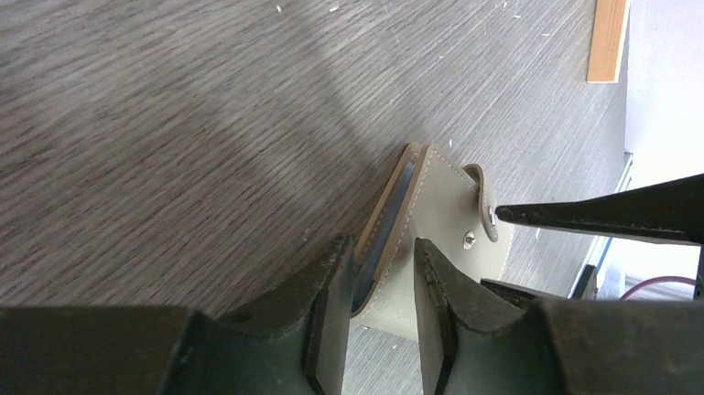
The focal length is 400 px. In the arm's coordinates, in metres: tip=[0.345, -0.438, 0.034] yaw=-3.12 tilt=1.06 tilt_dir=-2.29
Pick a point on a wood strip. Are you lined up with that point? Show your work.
Wood strip: pixel (605, 27)
Where the gripper would land, going straight down: (381, 241)
Gap right in the image ≈ 0.284 m
Gap up in the image ≈ 0.125 m
Image right, in the arm's axes = (cos(yaw), sin(yaw)) = (cos(-3.12), sin(-3.12)) = (-1.000, -0.022)
Image up, in the arm's axes = (-sin(yaw), cos(yaw)) = (0.022, -1.000)
Move = gap right · image right + gap up · image up = 0.284 · (-1.000, -0.022) + 0.125 · (0.022, -1.000) = (-0.281, -0.131) m
Goal = tip + move = (0.345, -0.438) + (-0.281, -0.131) = (0.064, -0.569) m
Distance to move = √((-0.281)² + (-0.131)²) = 0.310 m
Lined up (within 0.02 m)? 0.310 ≥ 0.02, so no
